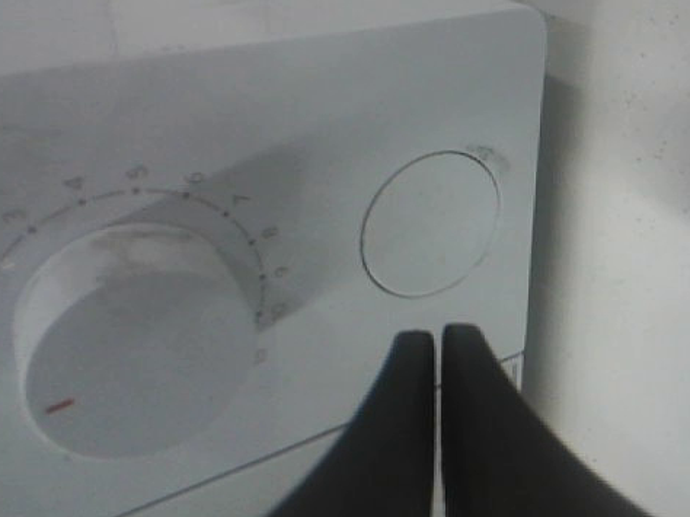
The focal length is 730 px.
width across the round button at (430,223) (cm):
3.4
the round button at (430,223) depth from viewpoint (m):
0.152
